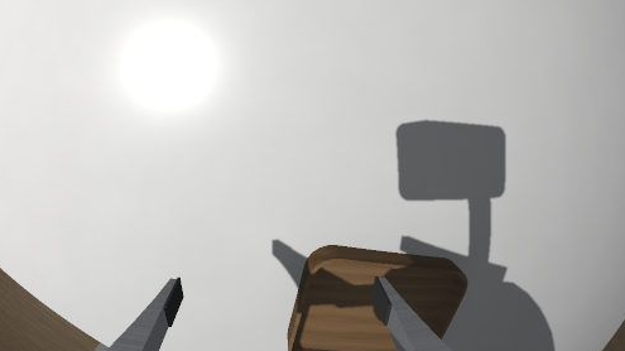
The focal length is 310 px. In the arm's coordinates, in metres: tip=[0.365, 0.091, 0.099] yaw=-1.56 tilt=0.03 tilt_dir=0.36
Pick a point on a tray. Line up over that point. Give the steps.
Tray: at (351, 311)
Spot straight below the gripper: (278, 212)
Offset right in the picture ≈ 0.058 m
Offset up in the picture ≈ -0.084 m
Picture right, in the arm's axes = (cos(yaw), sin(yaw)) = (cos(-1.56), sin(-1.56)) = (0.011, -1.000)
Picture up, in the arm's axes = (-sin(yaw), cos(yaw)) = (1.000, 0.011)
Move = offset right · picture right + offset up · picture up = 0.058 · (0.011, -1.000) + (-0.084) · (1.000, 0.011) = (-0.083, -0.059) m
New position = tip + move = (0.365, 0.091) + (-0.083, -0.059) = (0.282, 0.032) m
Length of the move = √((-0.083)² + (-0.059)²) = 0.102 m
Lined up already (within 0.02 m)? 0.102 ≥ 0.02, so no
